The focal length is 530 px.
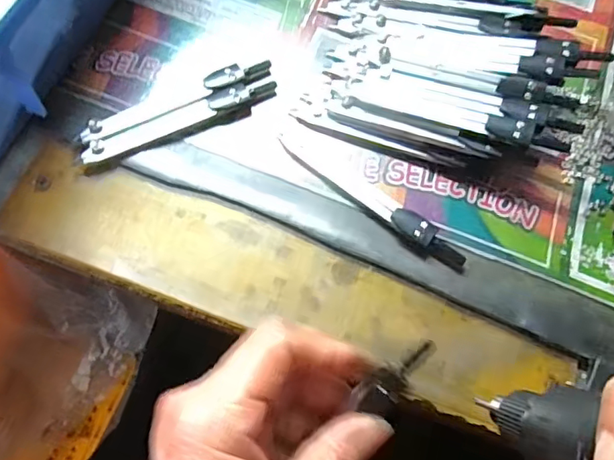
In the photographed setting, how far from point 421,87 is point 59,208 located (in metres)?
0.202

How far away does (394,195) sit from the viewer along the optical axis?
282 millimetres

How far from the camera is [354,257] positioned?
26.8 cm

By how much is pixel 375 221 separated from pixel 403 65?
0.294 ft

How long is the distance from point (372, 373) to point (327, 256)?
72 mm

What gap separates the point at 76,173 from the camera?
0.897ft

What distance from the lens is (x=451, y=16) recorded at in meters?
0.309

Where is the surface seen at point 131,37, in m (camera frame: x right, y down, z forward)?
(-0.106, -0.116, 0.307)

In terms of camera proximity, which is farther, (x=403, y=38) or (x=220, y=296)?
(x=403, y=38)

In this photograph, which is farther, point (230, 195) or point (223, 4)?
point (223, 4)

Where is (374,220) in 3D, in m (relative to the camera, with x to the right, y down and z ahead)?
(0.034, -0.005, 0.272)

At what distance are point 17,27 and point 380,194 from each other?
18.9cm

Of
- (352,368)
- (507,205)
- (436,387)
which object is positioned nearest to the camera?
(352,368)

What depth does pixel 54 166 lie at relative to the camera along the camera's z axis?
0.274 meters

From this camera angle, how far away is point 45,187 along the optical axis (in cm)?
26.9

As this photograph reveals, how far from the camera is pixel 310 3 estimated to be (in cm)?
32.6

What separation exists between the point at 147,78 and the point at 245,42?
2.44 inches

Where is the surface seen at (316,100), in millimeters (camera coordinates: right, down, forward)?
(5, -73, 294)

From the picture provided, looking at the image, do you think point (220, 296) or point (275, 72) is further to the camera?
point (275, 72)

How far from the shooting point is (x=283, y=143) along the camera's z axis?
28.9 centimetres

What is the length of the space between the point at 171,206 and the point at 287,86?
98 millimetres

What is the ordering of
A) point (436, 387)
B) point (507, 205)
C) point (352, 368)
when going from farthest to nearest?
point (507, 205)
point (436, 387)
point (352, 368)

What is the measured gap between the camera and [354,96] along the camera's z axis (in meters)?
0.287
